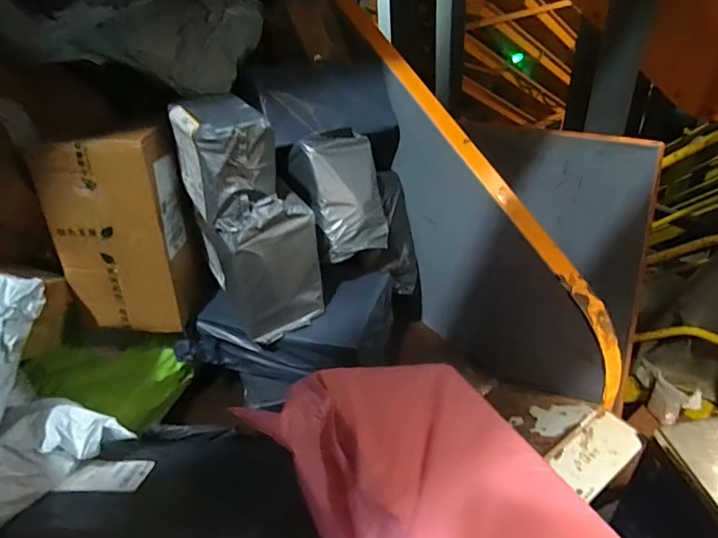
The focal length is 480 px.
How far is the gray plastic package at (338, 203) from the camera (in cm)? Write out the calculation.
Edges: (318, 132), (347, 260)
Actual size ≈ 19.2 cm
Size in the image = √((347 − 318)² + (260 − 132)²) = 131 px
Depth = focal length × actual size / size in the image = 480 × 19.2 / 131 = 70.4 cm
